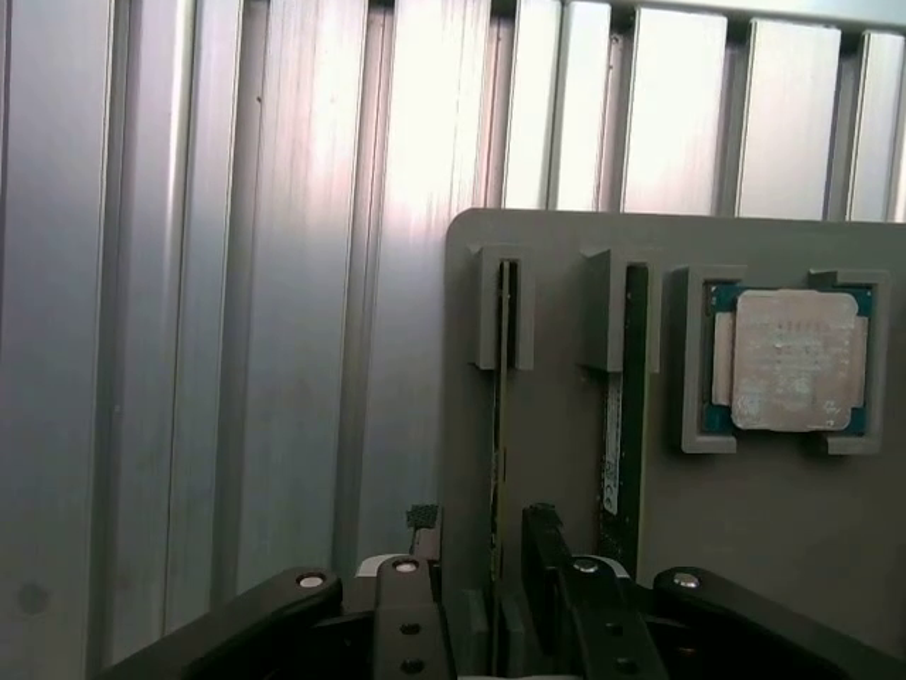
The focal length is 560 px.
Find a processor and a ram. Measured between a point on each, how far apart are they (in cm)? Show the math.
Processor: pixel (792, 363), depth ≈ 16.9 cm
Ram: pixel (499, 427), depth ≈ 16.4 cm
Offset across the image ≈ 9.2 cm
Depth offset = 16.9 − 16.4 = 0.5 cm
Distance = √(offset across the image² + depth offset²) = √(9.2² + 0.5²) = 9.2 cm
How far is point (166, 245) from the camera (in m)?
0.18
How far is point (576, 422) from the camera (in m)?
0.18
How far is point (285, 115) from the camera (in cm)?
18.1
